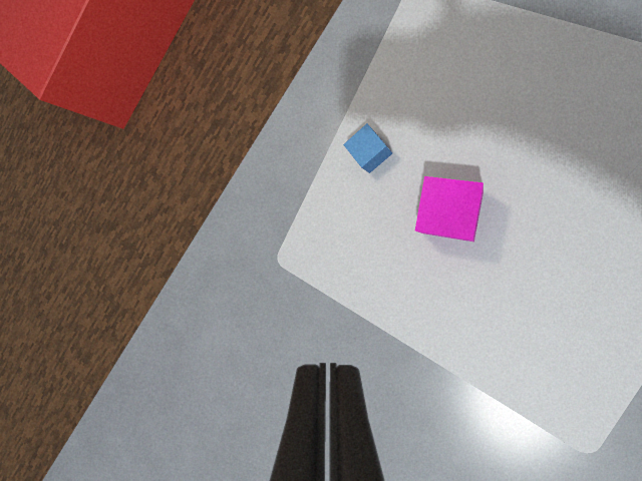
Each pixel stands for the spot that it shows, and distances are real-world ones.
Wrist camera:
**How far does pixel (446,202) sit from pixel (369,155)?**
10.3 centimeters.

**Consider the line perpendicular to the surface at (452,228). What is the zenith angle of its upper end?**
0°.

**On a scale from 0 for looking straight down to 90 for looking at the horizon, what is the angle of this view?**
22°.

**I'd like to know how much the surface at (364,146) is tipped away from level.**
0°.

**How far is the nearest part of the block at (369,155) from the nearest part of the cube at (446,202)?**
5.8 centimeters.

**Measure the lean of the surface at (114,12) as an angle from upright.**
0°.

